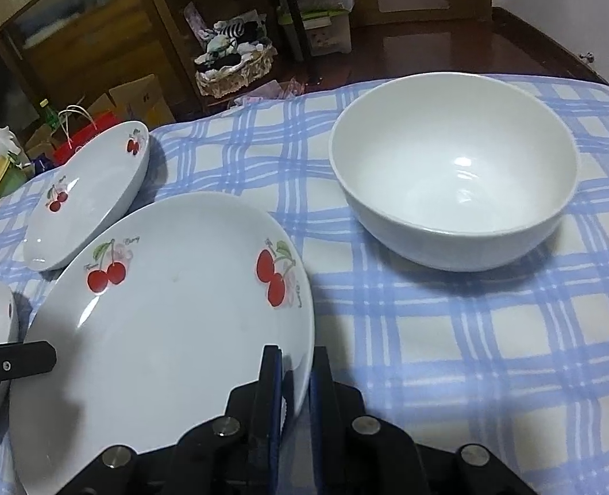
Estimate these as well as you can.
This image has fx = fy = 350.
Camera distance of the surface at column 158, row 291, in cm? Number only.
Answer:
19.1
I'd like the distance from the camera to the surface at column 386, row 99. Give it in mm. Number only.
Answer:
205
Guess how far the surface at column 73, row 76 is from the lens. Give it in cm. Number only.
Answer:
111.9
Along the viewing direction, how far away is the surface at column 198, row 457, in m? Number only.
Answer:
0.063
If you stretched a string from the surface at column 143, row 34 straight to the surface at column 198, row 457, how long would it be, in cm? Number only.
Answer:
139.2
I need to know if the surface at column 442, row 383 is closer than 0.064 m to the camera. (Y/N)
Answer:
N.
